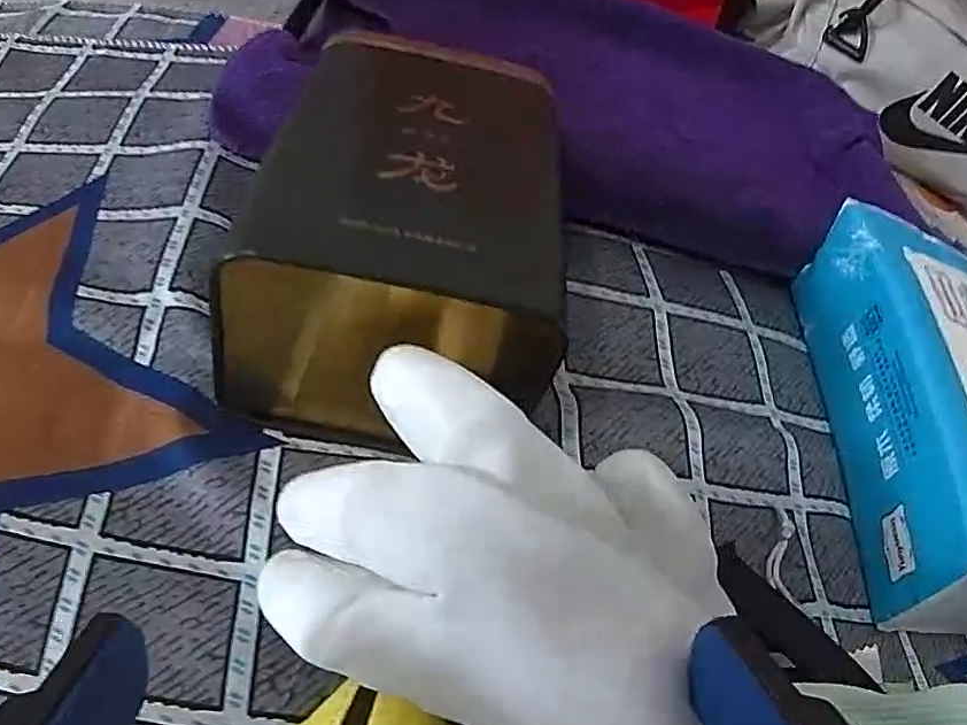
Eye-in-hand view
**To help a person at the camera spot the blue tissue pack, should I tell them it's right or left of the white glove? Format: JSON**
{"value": "right"}

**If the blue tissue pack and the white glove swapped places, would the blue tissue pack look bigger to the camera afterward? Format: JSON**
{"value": "yes"}

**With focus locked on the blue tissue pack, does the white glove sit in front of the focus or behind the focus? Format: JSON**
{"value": "in front of the focus"}

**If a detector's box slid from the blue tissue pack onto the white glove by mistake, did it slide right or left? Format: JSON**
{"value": "left"}

